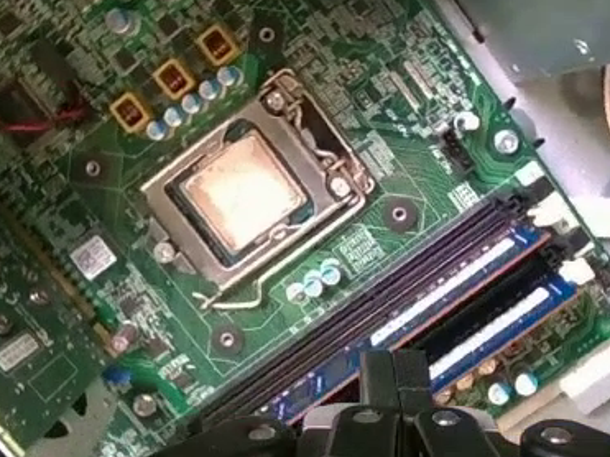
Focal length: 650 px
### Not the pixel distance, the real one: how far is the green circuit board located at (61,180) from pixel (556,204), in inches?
That's roughly 6.6 in.

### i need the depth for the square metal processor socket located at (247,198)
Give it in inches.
About 8.6 in from the camera.

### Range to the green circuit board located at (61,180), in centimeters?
The camera is 22.8 cm from the green circuit board located at (61,180).

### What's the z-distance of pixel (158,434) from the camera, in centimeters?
It's roughly 24.2 cm from the lens.

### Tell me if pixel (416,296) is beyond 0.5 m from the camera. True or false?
false

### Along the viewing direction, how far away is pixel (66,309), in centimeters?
Close to 21.9 cm.

